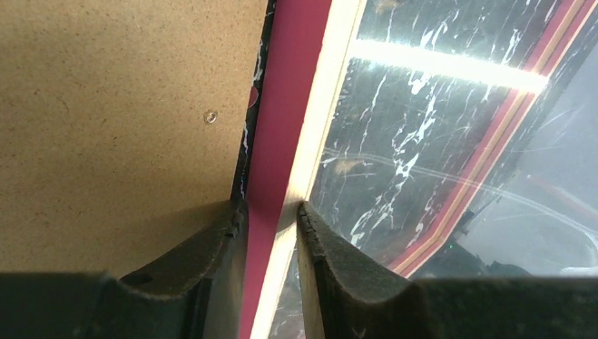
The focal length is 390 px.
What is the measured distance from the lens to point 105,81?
8.1 cm

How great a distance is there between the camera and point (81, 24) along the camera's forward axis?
7.1 centimetres

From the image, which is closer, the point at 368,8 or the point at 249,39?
the point at 249,39

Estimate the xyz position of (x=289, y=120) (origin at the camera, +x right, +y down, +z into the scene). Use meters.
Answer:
(-0.003, -0.015, 0.122)

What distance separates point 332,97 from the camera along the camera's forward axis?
0.405 ft

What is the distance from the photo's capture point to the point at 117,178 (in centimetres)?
9.9

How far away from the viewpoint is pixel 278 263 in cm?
16.6

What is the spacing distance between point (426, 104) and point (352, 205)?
75 millimetres

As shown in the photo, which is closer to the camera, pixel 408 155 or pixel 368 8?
pixel 368 8

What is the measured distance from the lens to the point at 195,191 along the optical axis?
0.124 meters

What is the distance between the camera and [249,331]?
0.636 feet

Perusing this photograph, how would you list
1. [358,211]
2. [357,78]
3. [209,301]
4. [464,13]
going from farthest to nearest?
[358,211] > [464,13] > [357,78] > [209,301]

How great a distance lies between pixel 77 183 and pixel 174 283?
41 millimetres

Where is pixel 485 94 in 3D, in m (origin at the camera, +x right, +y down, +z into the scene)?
(0.148, -0.059, 0.316)

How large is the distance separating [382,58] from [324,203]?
0.270 ft

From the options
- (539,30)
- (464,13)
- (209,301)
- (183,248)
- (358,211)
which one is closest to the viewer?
(209,301)

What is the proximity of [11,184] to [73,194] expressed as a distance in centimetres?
1.4

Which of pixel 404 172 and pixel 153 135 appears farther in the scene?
pixel 404 172

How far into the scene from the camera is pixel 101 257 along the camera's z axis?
110 millimetres

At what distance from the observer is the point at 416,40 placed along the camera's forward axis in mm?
181

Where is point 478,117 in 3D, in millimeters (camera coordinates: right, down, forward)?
(151, -44, 338)

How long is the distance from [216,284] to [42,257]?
0.174 ft

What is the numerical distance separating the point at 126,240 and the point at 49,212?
0.028m
